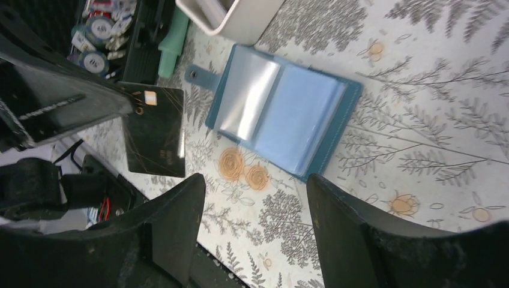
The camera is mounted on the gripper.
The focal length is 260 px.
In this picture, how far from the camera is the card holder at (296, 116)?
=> Its depth is about 252 mm.
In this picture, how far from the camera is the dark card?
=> Its depth is about 217 mm.
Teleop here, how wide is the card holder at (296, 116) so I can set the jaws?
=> Something like 101 mm.
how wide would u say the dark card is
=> The dark card: about 52 mm.
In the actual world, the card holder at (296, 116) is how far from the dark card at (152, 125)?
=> Somewhere around 131 mm.
